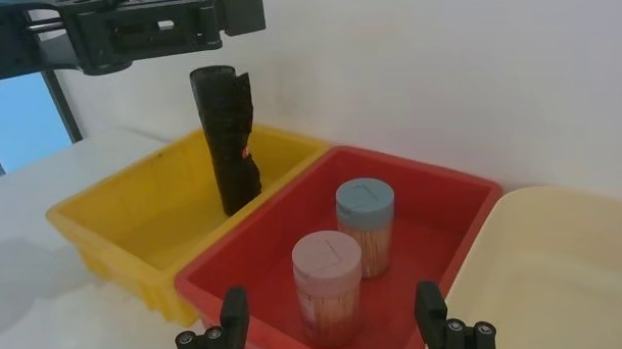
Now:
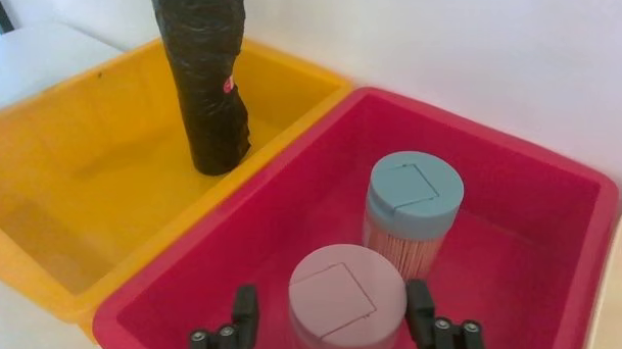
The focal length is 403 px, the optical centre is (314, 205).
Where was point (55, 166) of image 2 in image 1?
[130, 218]
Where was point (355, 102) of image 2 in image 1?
[330, 155]
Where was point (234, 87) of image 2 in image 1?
[249, 154]
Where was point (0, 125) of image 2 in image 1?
[100, 189]
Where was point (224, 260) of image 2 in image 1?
[247, 255]
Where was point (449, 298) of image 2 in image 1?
[404, 277]
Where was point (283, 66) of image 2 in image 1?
[282, 140]
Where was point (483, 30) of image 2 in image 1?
[405, 102]
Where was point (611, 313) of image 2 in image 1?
[517, 276]
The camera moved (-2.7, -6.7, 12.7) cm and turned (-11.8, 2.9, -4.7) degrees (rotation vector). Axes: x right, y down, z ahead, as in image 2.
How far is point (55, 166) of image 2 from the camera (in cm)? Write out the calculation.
Match in image 1: (130, 218)
Lens distortion: small
Without the rotation = (130, 218) rotated by (11.8, -2.9, 4.7) degrees = (104, 117)
Shift in x = 104 - 55 = 49 px
Pixels from centre = 104 - 314 = -210 px
Depth = (focal length * move right - pixels from centre * move ahead) / shift = (403 * (-2.7) - (-210) * 12.7) / 49 = (-1088.1 - (-2667)) / 49 = 1578.9 / 49 = 32.2 cm
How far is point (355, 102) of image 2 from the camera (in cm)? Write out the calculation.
Match in image 1: (330, 155)
Lens distortion: small
Without the rotation = (330, 155) rotated by (11.8, -2.9, 4.7) degrees = (318, 68)
Shift in x = 318 - 355 = -37 px
Pixels from centre = 318 - 314 = 4 px
Depth = (focal length * move right - pixels from centre * move ahead) / shift = (403 * (-2.7) - 4 * 12.7) / (-37) = (-1088.1 - 50.8) / (-37) = -1138.9 / (-37) = 30.8 cm
